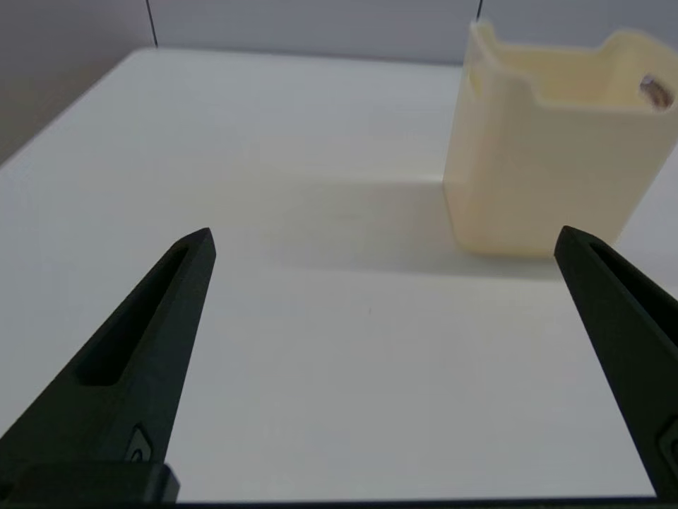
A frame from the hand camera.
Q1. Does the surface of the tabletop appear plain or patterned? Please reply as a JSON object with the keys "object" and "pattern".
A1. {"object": "tabletop", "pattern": "plain"}

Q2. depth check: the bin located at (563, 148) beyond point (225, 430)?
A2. Yep.

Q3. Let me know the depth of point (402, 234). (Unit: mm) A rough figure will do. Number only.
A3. 323

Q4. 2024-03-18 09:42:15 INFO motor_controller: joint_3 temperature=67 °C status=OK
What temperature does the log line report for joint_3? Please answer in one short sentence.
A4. The log line reports a temperature of 67 °C for joint_3.

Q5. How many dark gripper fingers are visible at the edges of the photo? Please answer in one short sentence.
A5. Two dark gripper fingers are visible.

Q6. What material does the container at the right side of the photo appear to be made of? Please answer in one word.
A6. Plastic

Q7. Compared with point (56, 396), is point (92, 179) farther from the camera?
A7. Yep.

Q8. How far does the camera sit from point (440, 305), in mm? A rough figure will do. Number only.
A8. 274

